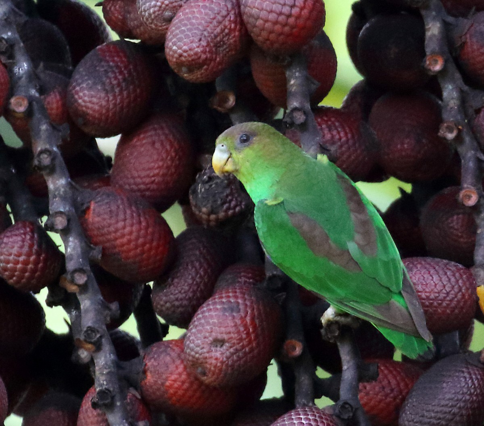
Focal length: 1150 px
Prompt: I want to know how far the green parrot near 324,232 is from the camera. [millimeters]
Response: 598 mm

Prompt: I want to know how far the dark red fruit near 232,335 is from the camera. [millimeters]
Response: 508 mm

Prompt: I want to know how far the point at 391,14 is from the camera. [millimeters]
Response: 592 mm

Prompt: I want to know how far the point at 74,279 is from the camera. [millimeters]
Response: 509 mm

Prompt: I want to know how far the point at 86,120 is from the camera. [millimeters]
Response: 556 mm

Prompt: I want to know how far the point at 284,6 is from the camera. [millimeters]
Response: 528 mm

